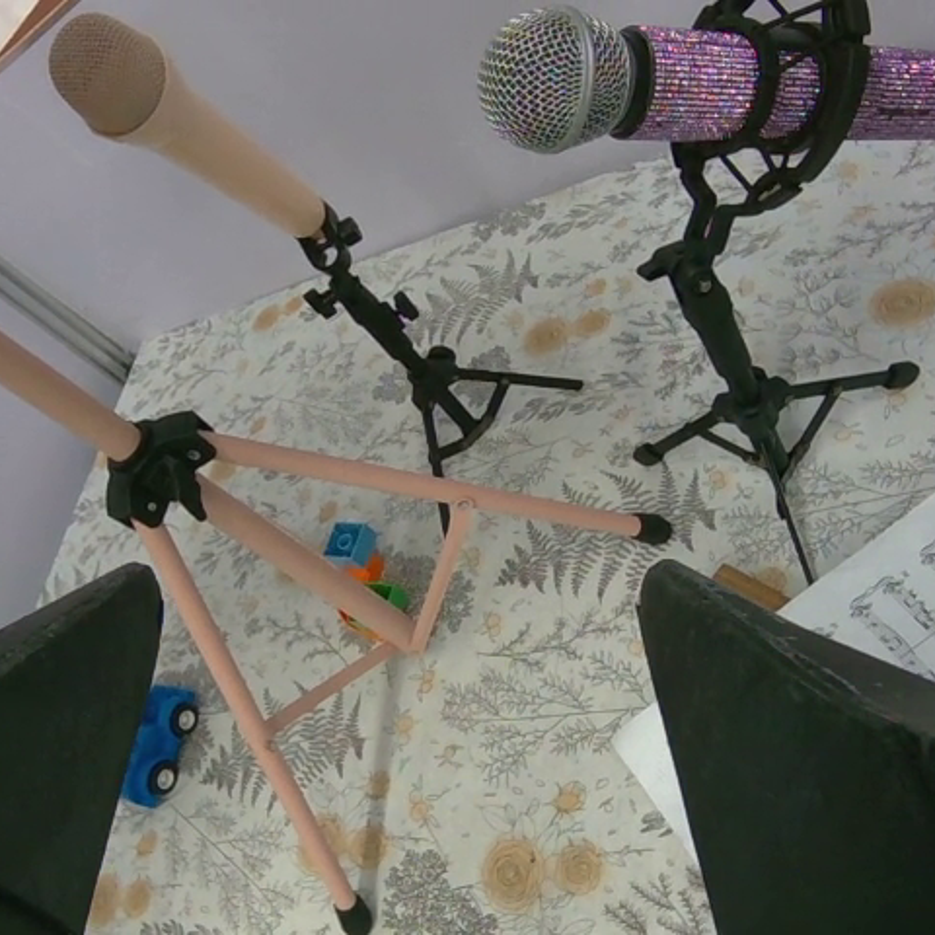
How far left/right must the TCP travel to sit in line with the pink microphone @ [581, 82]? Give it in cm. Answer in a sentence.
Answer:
For the fingers to line up with the pink microphone @ [581, 82], the hand should shift 6.2 centimeters right.
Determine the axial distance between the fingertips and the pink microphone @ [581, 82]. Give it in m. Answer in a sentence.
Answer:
The forward offset of the pink microphone @ [581, 82] from the gripper's fingertips along the gripper's axis is 0.211 meters.
